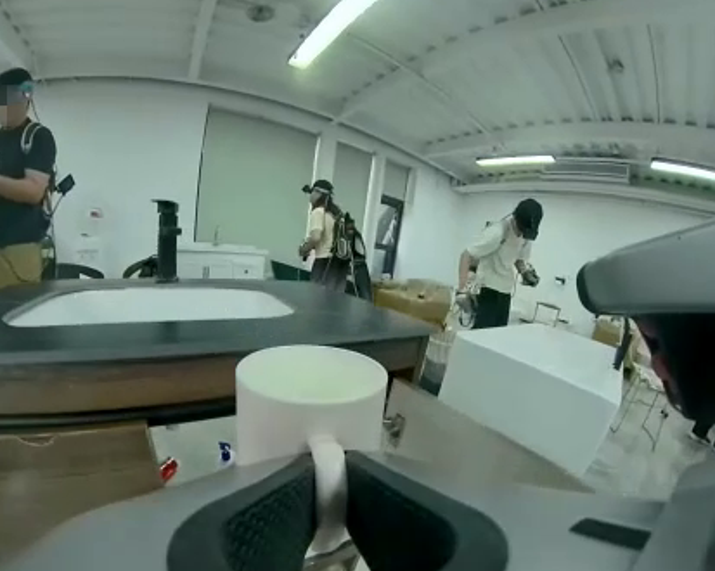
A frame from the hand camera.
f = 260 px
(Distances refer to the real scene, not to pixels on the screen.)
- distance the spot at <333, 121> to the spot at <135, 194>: 2.7 meters.
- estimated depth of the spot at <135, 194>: 2.2 meters.
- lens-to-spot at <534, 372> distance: 0.9 meters.
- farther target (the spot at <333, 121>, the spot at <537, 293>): The spot at <537, 293>.
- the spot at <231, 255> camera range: 2.6 meters.
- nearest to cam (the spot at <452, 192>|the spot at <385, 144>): The spot at <385, 144>.
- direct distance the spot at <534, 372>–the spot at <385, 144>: 4.2 meters.
